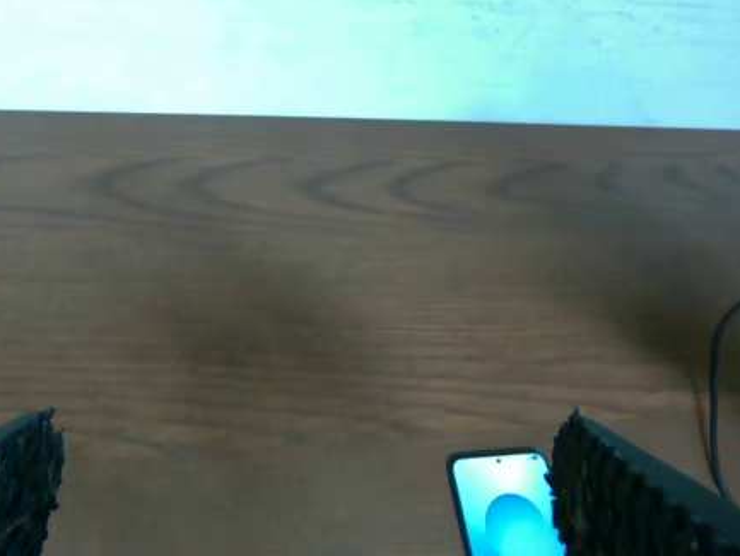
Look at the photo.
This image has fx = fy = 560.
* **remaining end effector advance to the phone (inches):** 8.4
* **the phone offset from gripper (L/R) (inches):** 5.2 to the right
